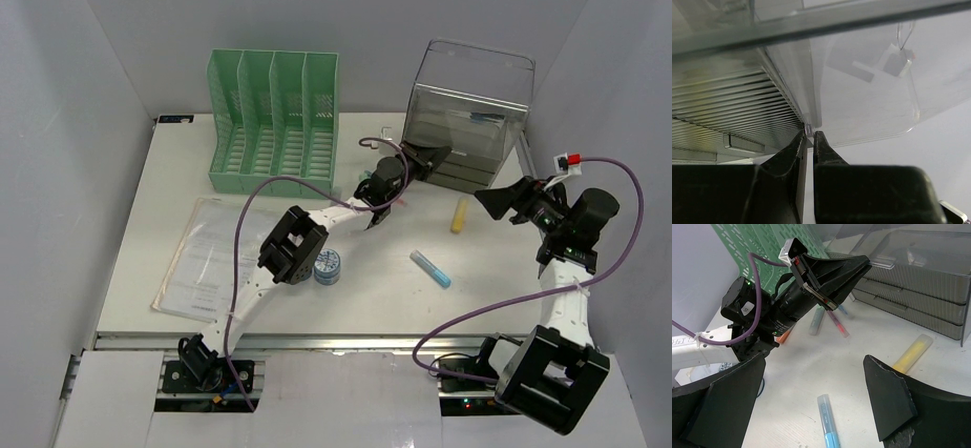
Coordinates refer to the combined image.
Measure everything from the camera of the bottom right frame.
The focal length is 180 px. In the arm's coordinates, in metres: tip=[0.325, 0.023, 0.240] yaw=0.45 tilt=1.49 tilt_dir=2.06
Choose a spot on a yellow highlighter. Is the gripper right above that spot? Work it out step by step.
Yellow highlighter: at (912, 354)
Going straight down, the gripper lands at: (883, 412)
Gap right in the image ≈ 0.070 m
Gap up in the image ≈ 0.086 m
Image right, in the arm's axes = (cos(yaw), sin(yaw)) = (cos(0.45), sin(0.45)) = (0.900, 0.435)
Image up, in the arm's axes = (-sin(yaw), cos(yaw)) = (-0.435, 0.900)
Move = gap right × image right + gap up × image up = 0.070 × (0.900, 0.435) + 0.086 × (-0.435, 0.900) = (0.026, 0.108) m
New position = tip + move = (0.325, 0.023) + (0.026, 0.108) = (0.351, 0.131) m
Length of the move = √(0.026² + 0.108²) = 0.111 m
Lined up (within 0.02 m)? 0.111 ≥ 0.02, so no
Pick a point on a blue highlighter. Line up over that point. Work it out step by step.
Blue highlighter: at (828, 422)
Going straight down, the gripper lands at: (883, 412)
Gap right in the image ≈ -0.100 m
Gap up in the image ≈ -0.009 m
Image right, in the arm's axes = (cos(yaw), sin(yaw)) = (cos(0.45), sin(0.45)) = (0.900, 0.435)
Image up, in the arm's axes = (-sin(yaw), cos(yaw)) = (-0.435, 0.900)
Move = gap right × image right + gap up × image up = -0.100 × (0.900, 0.435) + (-0.009) × (-0.435, 0.900) = (-0.086, -0.052) m
New position = tip + move = (0.325, 0.023) + (-0.086, -0.052) = (0.239, -0.029) m
Length of the move = √((-0.086)² + (-0.052)²) = 0.100 m
Lined up already (within 0.02 m)? 0.100 ≥ 0.02, so no
